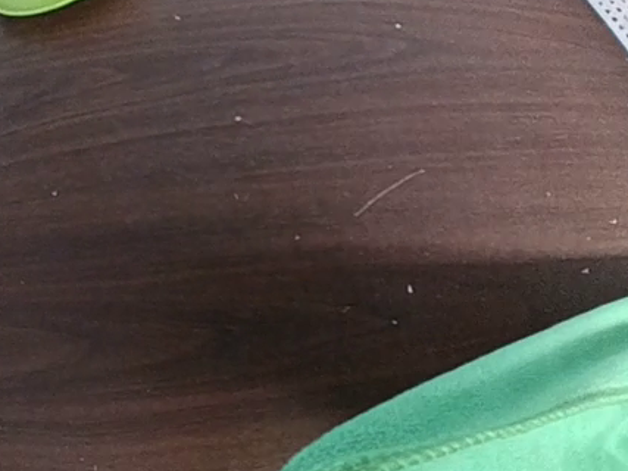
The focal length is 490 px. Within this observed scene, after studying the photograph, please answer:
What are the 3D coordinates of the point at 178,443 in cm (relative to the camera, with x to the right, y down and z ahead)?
(-7.2, 11.2, 24.4)

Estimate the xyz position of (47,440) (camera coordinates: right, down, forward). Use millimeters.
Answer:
(-151, 118, 238)

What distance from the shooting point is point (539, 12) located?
0.367 meters

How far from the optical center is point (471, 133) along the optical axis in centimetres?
31.9

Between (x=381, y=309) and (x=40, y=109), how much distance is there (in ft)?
0.899

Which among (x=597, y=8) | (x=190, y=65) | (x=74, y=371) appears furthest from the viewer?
(x=597, y=8)

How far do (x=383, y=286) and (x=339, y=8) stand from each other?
217 millimetres

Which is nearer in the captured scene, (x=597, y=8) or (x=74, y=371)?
(x=74, y=371)

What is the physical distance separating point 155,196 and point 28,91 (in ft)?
0.480

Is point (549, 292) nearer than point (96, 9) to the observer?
Yes

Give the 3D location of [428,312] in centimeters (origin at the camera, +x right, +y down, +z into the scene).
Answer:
(6.6, 4.4, 27.5)

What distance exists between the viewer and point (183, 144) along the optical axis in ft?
1.003

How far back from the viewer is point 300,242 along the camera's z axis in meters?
0.287

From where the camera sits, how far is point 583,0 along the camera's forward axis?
14.94 inches

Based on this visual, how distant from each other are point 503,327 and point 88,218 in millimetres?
260

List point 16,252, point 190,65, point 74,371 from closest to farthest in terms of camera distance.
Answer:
point 74,371 → point 16,252 → point 190,65

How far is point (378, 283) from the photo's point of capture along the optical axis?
0.919 ft

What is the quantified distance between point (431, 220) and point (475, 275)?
43 mm

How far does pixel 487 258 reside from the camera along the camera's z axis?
288 millimetres

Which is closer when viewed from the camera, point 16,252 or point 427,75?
point 16,252

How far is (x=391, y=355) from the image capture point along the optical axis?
26.6 cm

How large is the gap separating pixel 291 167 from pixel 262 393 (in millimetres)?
136

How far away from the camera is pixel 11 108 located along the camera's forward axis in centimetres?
31.4
